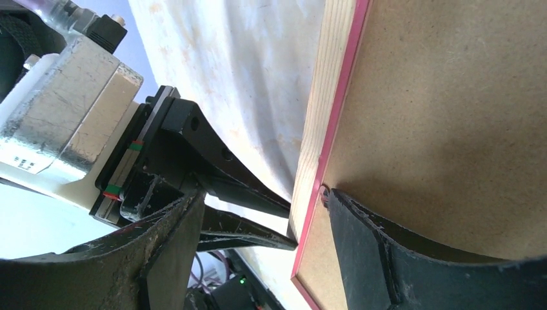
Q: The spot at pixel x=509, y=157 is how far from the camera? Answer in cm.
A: 7.6 centimeters
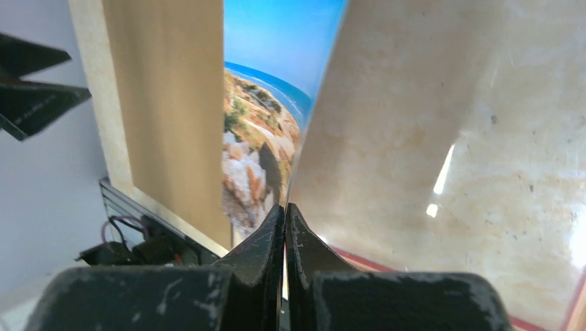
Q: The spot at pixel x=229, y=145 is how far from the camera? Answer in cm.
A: 32.2 centimeters
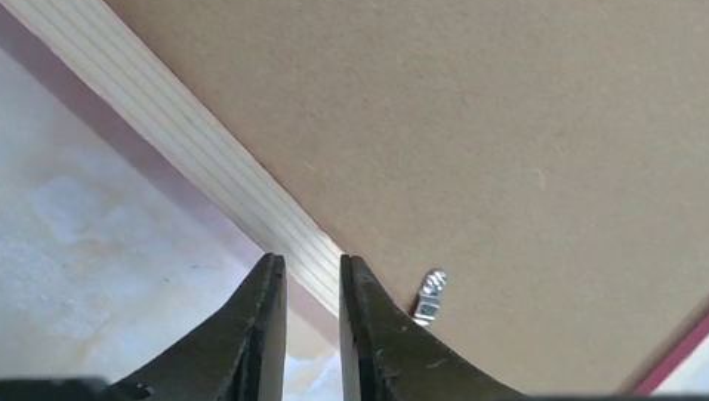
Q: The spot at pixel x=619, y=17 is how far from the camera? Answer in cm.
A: 19.5 centimeters
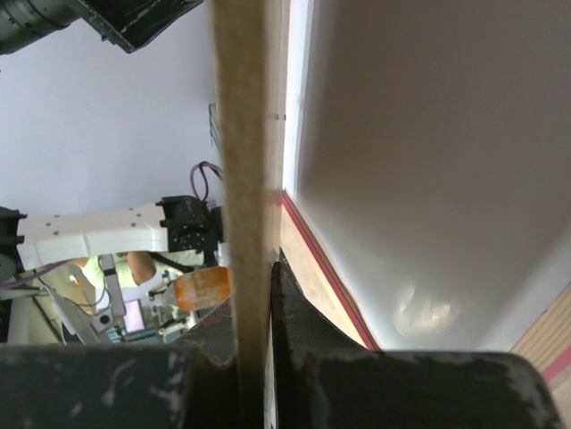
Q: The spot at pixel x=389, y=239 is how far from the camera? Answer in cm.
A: 27.8 centimeters
